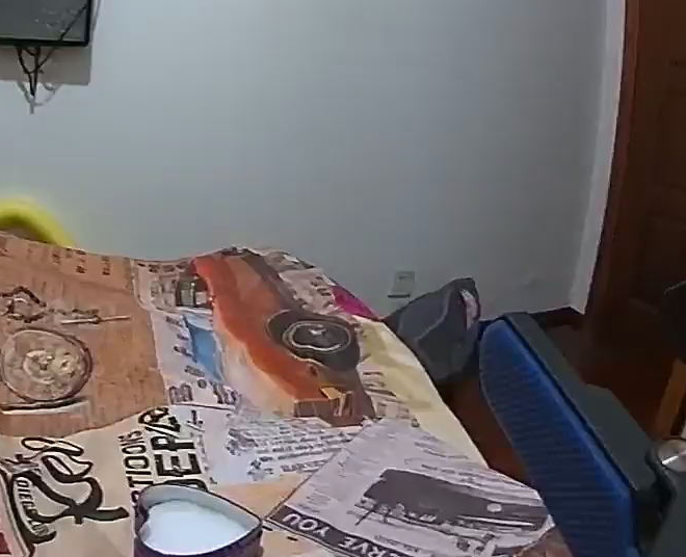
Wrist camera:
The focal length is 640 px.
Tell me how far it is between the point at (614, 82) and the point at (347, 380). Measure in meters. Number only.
1.83
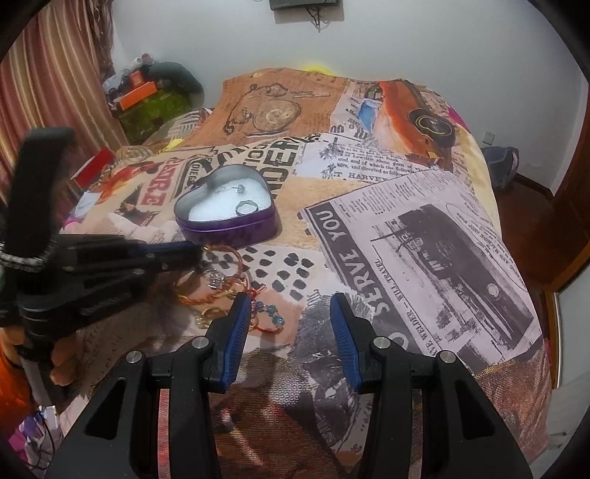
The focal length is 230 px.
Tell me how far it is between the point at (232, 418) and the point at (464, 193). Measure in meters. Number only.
0.32
